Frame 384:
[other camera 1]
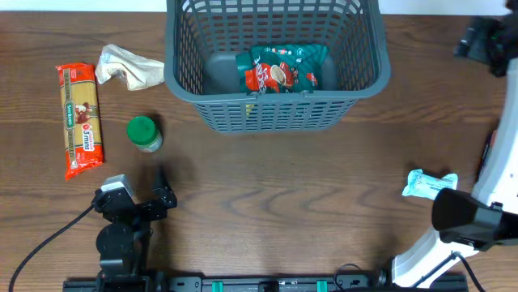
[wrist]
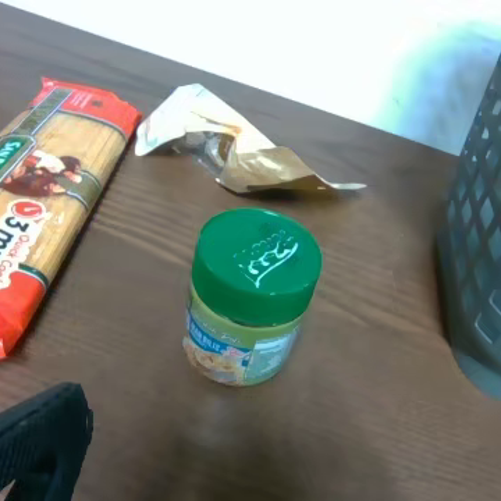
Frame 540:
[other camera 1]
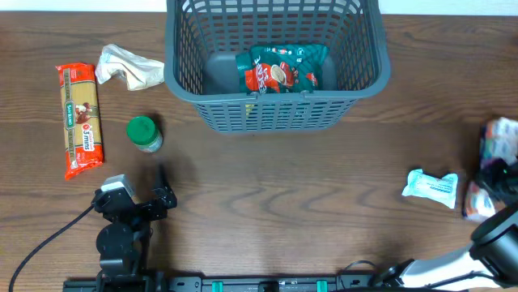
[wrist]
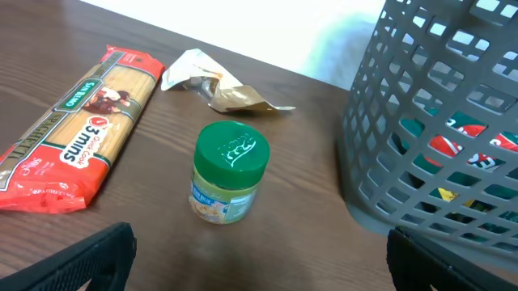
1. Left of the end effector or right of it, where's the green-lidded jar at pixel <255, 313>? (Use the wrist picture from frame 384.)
left
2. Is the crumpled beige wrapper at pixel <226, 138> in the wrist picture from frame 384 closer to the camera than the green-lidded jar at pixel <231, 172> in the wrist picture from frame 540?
nope
